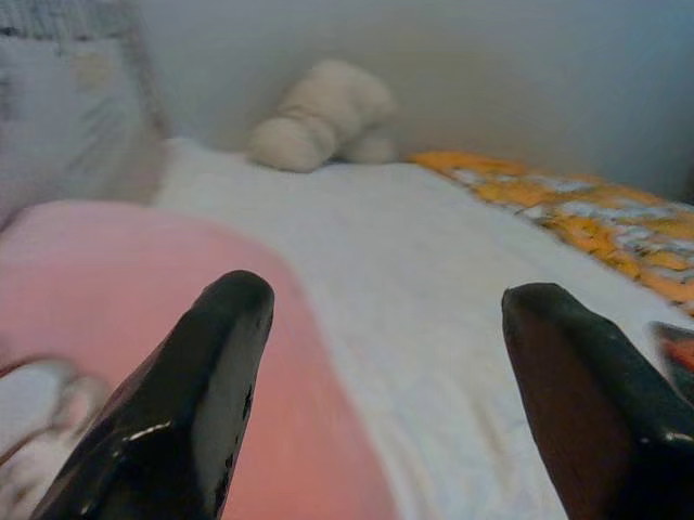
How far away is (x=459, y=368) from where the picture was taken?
18.36 inches

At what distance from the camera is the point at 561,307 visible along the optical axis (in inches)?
3.38

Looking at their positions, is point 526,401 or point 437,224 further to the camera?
point 437,224

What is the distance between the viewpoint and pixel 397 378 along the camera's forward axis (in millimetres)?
434

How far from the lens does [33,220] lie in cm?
32.4

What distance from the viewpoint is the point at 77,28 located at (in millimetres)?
551

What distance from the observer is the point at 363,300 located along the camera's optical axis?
56.5 centimetres

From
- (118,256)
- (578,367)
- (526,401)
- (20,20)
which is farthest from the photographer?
(20,20)

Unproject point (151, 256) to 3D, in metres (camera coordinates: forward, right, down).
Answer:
(0.298, -0.136, -0.004)

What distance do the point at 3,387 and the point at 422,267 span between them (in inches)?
22.33

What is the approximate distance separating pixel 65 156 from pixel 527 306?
49.2 cm

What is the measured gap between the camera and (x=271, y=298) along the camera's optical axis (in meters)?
0.109

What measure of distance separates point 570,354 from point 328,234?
68.7 centimetres

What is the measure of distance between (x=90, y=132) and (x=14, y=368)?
43.1 centimetres

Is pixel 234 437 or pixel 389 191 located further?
pixel 389 191

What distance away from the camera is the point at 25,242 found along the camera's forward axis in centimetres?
29.1

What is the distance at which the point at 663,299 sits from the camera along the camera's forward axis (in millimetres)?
702

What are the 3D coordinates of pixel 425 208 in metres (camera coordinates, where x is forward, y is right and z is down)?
(0.938, 0.156, -0.114)

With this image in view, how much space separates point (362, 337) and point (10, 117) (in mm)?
370

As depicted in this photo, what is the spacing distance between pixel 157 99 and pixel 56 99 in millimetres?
700

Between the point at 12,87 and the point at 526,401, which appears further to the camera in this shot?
the point at 12,87

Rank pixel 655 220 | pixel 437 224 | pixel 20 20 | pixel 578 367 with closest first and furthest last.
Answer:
pixel 578 367
pixel 20 20
pixel 437 224
pixel 655 220

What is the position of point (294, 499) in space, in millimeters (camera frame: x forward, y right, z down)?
(183, -24, 99)
